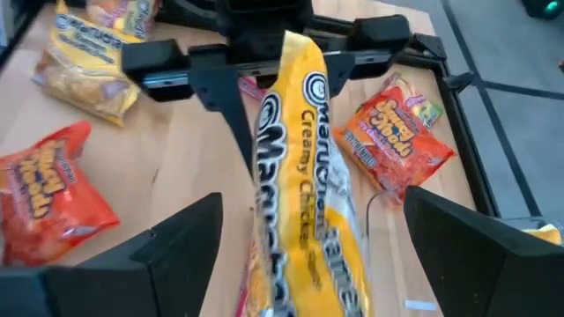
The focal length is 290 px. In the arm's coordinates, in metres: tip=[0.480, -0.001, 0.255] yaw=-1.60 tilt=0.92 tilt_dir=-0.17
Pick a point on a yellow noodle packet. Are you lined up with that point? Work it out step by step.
Yellow noodle packet: pixel (304, 167)
Spot straight below the gripper: (308, 206)
Error right in the picture ≈ -0.004 m
Error up in the picture ≈ 0.009 m
Picture right, in the arm's axes = (cos(yaw), sin(yaw)) = (cos(-1.60), sin(-1.60)) = (-0.029, -1.000)
Picture up, in the arm's axes = (-sin(yaw), cos(yaw)) = (1.000, -0.029)
Move = error right × picture right + error up × picture up = -0.004 × (-0.029, -1.000) + 0.009 × (1.000, -0.029) = (0.009, 0.004) m
Goal = tip + move = (0.480, -0.001) + (0.009, 0.004) = (0.489, 0.003) m
Length of the move = √(0.009² + 0.004²) = 0.010 m
Lined up (within 0.02 m)? 0.010 < 0.02, so yes
